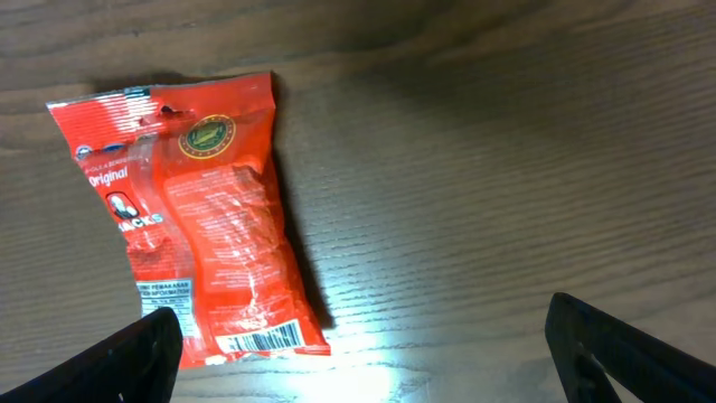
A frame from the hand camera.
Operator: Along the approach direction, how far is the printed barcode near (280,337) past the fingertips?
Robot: 0.072 m more.
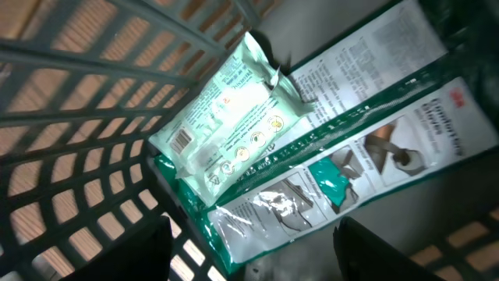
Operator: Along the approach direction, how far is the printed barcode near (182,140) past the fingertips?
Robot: 0.131 m more.
